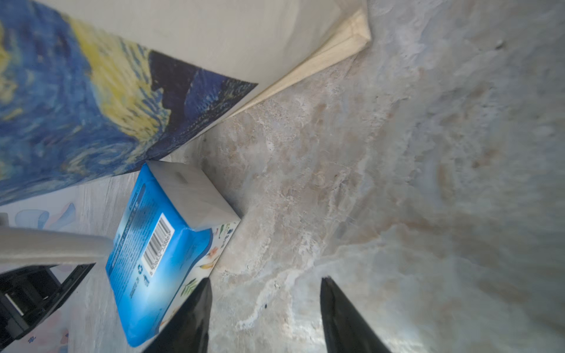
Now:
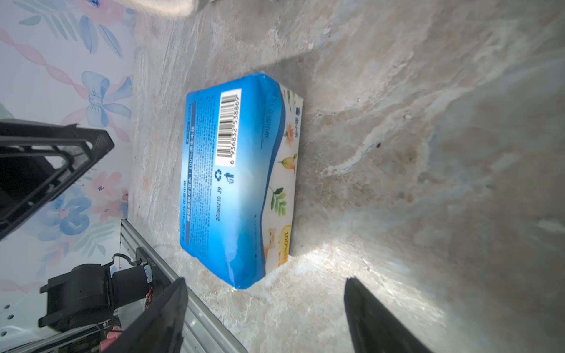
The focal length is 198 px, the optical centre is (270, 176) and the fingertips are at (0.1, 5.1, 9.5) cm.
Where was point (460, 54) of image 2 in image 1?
[292, 247]
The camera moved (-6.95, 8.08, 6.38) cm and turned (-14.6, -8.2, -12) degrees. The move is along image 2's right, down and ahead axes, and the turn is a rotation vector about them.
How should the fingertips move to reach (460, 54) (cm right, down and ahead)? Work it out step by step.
Same point in image 1: (292, 247)
Lens distortion: small
With the camera's turn undone = (292, 247) rotated by (14.6, 8.2, 12) degrees = (309, 201)
Parallax in x = 309 - 460 = -151 px
Pixels from centre = 309 - 270 = 39 px
Depth = (focal length · move right - pixels from centre · move ahead) / parallax = (198 · (-6.95) - 39 · 6.38) / (-151) = (-1376.1 - 248.82) / (-151) = -1624.92 / (-151) = 10.8 cm
Right of the camera ≈ 10.5 cm
Down from the camera ≈ -6.2 cm
Offset = (right, down, depth) - fingertips = (10.5, -6.2, 10.8) - (0.1, 5.1, 9.5) = (10.4, -11.3, 1.3) cm
If I closed now, would that point be between the fingertips? no
